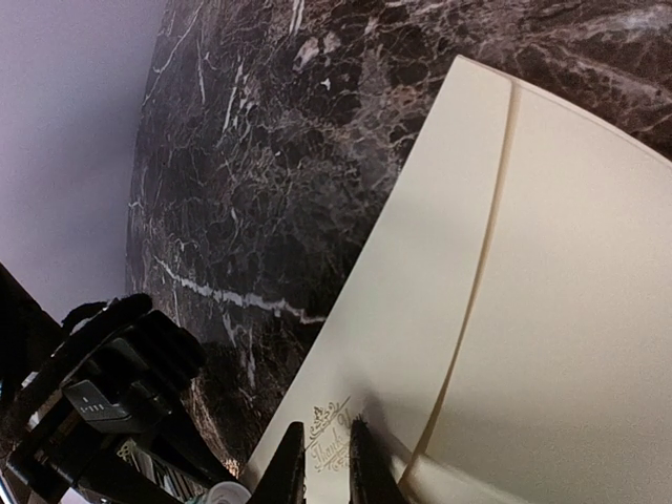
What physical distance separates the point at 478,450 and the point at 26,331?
19.4 cm

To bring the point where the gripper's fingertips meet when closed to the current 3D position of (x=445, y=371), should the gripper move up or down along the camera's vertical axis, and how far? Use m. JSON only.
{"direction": "up", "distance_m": 0.025}

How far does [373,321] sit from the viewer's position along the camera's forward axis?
0.309ft

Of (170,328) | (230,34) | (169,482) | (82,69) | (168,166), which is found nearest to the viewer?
(170,328)

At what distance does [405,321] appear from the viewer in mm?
85

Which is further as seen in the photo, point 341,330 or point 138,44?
point 138,44

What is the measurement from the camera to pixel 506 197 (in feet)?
0.214

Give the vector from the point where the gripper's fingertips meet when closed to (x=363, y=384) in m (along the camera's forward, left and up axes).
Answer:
(0.002, -0.010, 0.015)

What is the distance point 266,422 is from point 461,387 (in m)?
0.101

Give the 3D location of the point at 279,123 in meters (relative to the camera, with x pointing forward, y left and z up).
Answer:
(0.136, 0.018, 0.051)

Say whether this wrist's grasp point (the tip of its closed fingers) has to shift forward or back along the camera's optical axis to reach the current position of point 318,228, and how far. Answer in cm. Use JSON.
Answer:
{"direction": "forward", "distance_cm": 2.1}

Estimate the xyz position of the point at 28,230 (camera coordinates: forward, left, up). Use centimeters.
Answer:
(46.4, 50.2, 3.8)

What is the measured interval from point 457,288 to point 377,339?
0.092 feet

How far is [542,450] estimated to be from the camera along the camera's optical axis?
0.055m

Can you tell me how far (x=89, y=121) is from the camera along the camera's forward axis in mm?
470

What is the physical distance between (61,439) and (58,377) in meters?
0.073

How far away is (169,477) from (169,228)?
0.957ft

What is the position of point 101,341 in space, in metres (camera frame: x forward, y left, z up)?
(0.079, 0.058, -0.023)

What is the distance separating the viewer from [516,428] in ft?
0.199

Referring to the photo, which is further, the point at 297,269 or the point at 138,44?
the point at 138,44

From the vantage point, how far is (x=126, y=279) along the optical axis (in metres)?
0.532

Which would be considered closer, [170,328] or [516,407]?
[516,407]

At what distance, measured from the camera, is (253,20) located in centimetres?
16.3

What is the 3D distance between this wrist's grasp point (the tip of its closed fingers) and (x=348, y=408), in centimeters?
1.1

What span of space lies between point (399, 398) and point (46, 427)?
0.141 m

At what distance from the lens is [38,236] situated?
47.7 centimetres

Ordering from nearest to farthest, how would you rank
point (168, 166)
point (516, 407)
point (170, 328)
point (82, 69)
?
point (516, 407) → point (170, 328) → point (168, 166) → point (82, 69)
